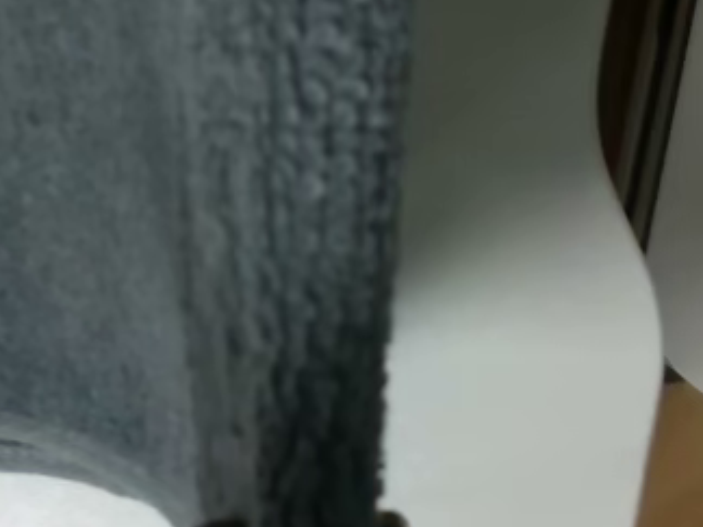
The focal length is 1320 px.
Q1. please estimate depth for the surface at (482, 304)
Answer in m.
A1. 0.263 m

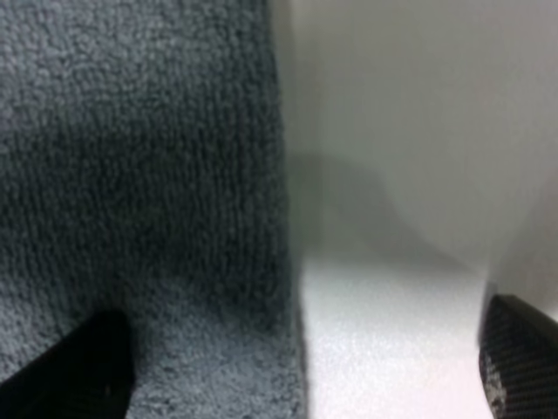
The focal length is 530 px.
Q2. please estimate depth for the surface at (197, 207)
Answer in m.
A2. 0.099 m

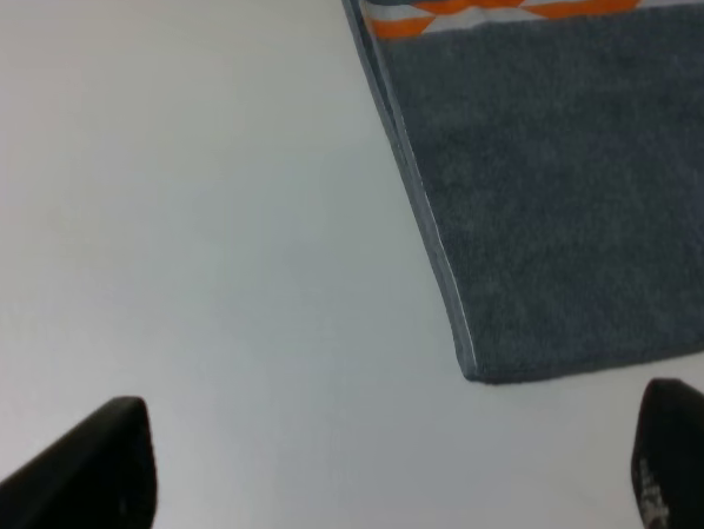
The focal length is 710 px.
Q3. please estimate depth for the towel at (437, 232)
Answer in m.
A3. 0.378 m

